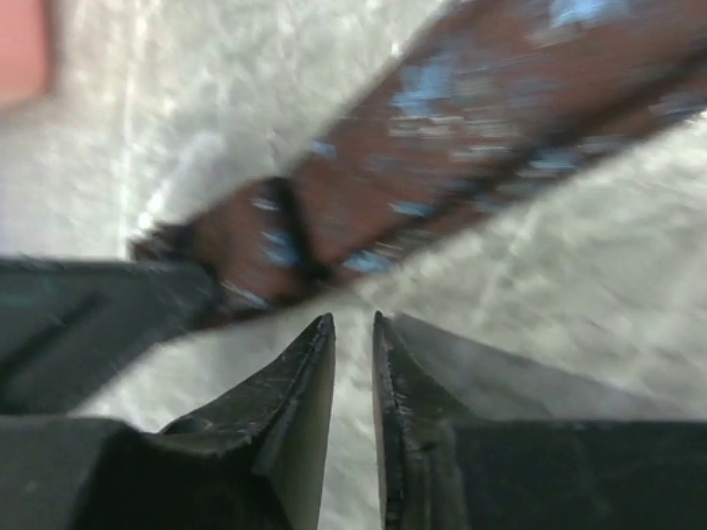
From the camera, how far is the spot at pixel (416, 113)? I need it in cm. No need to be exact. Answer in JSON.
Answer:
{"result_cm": 12}
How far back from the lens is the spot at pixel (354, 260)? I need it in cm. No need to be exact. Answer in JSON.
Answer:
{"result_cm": 15}
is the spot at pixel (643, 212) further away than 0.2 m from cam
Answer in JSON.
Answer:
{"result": false}
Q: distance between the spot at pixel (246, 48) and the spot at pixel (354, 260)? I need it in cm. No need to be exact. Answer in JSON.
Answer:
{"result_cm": 9}
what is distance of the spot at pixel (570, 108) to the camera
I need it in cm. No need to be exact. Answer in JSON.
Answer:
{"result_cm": 9}
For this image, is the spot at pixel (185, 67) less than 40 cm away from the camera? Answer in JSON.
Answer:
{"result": true}
